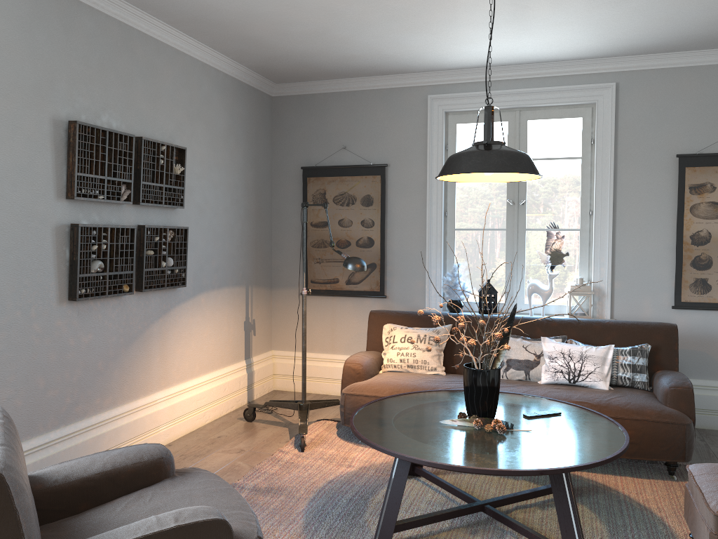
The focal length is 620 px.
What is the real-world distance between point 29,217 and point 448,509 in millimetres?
2487

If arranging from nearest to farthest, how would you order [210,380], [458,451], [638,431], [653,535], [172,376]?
[458,451] < [653,535] < [638,431] < [172,376] < [210,380]

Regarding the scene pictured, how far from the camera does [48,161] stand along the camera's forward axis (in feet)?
10.5

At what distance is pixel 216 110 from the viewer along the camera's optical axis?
15.5 feet

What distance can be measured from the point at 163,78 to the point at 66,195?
1.19 m

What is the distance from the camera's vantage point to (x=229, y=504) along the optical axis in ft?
7.01

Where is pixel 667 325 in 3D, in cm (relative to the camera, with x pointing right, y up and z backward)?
(205, -40, -414)

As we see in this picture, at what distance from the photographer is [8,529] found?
1.55 m

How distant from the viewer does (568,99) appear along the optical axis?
4.80 metres

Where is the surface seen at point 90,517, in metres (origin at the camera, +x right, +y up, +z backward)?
(-0.94, -0.88, -2.17)

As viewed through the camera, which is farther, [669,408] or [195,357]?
[195,357]

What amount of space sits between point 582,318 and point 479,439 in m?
1.95

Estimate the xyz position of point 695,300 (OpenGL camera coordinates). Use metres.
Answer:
(2.47, -0.26, -4.56)

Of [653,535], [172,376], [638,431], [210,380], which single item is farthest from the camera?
[210,380]

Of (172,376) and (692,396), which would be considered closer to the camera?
(692,396)

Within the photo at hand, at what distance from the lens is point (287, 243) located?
560cm

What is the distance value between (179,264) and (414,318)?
1739mm

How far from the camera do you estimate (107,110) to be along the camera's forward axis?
3.60 meters

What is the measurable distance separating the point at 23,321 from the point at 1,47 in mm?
1306

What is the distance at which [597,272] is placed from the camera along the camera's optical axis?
188 inches

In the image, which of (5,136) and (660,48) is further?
(660,48)

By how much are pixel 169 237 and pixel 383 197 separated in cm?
192

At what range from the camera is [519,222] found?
16.4 feet
